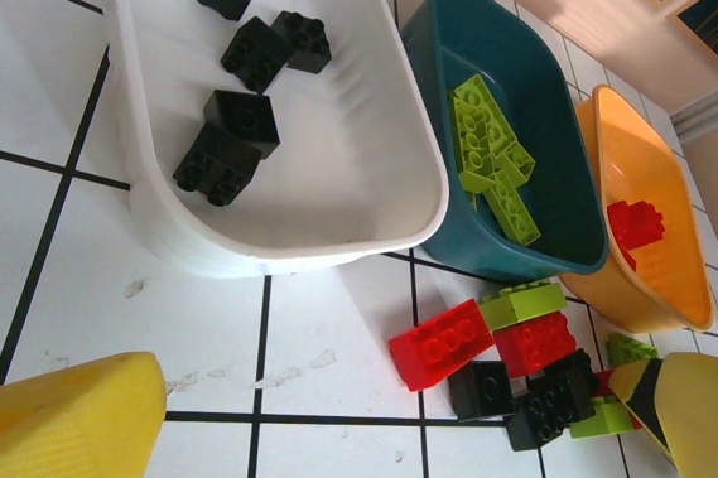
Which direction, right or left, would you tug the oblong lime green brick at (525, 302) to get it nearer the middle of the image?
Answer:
left
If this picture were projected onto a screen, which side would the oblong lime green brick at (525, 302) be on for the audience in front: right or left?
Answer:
right
